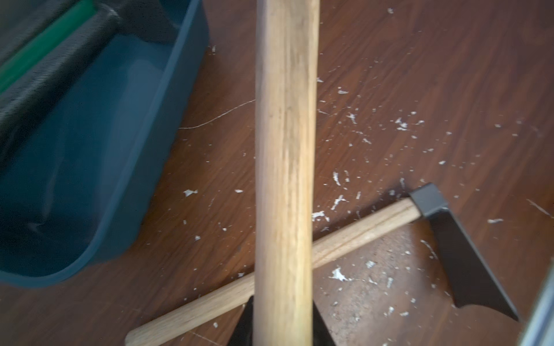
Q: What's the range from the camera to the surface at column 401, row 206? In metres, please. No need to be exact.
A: 0.21 metres.
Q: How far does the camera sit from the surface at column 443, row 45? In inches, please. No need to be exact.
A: 12 inches.
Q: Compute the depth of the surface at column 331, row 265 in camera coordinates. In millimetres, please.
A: 222 millimetres.
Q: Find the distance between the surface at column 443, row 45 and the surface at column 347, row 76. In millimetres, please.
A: 158 millimetres.
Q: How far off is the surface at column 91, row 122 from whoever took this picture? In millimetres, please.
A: 250 millimetres.
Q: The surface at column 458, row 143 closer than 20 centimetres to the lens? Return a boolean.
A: False
